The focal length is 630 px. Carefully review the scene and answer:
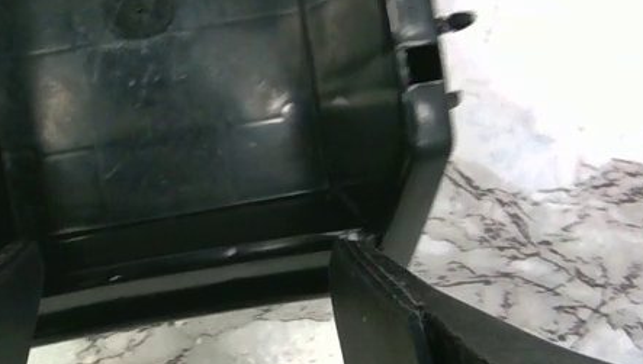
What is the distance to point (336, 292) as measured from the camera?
15.2 centimetres

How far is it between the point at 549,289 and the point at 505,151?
0.157 ft

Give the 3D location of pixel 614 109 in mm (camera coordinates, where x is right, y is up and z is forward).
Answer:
(93, 24, 220)

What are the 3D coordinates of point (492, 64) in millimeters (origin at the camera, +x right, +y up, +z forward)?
(53, 37, 211)

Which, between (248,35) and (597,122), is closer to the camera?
(248,35)

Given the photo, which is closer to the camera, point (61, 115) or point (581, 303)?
point (61, 115)

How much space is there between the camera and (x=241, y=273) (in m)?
0.161

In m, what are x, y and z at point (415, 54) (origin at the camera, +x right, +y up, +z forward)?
(0.018, 0.025, 0.127)

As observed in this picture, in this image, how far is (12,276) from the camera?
4.60 inches

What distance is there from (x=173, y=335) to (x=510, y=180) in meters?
0.120

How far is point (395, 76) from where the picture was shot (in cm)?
12.9

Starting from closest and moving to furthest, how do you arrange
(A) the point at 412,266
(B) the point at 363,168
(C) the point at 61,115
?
(B) the point at 363,168, (C) the point at 61,115, (A) the point at 412,266

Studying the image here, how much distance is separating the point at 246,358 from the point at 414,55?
0.119m

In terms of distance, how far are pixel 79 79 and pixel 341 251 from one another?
0.102 metres

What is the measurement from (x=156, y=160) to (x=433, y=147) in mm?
96

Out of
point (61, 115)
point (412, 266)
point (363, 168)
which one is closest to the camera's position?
point (363, 168)

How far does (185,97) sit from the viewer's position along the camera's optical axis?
0.631 feet

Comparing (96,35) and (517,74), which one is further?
(517,74)

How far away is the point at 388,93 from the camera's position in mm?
135

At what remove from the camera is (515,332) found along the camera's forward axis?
0.097 metres

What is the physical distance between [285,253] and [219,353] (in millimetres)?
61

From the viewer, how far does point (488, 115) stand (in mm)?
212

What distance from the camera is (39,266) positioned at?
5.38 inches
